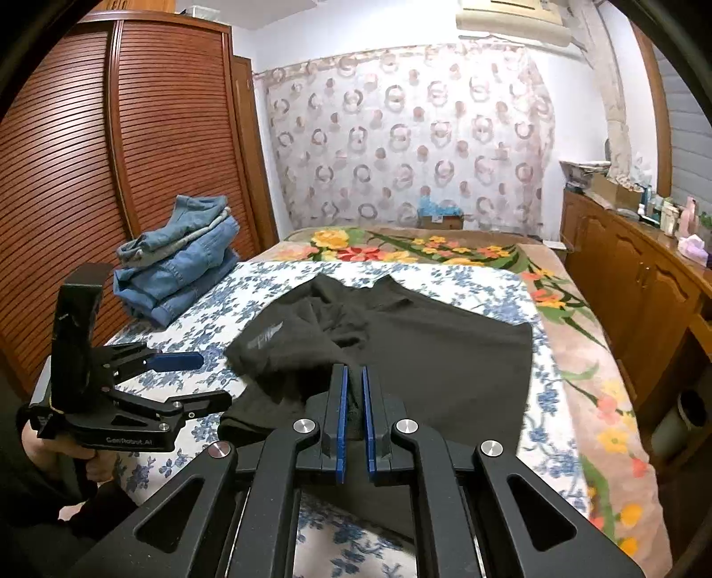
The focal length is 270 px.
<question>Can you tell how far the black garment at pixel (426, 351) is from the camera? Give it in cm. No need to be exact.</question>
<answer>approx. 28 cm</answer>
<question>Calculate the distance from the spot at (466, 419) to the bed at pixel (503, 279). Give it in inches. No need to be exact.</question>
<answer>approx. 11 in</answer>
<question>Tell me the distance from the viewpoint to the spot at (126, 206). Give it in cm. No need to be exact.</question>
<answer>approx. 72 cm</answer>
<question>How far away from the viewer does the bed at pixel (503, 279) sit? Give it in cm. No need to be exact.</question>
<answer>approx. 40 cm</answer>
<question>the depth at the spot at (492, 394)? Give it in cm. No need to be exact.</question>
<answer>approx. 22 cm</answer>
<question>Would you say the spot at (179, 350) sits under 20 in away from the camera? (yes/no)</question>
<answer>yes</answer>
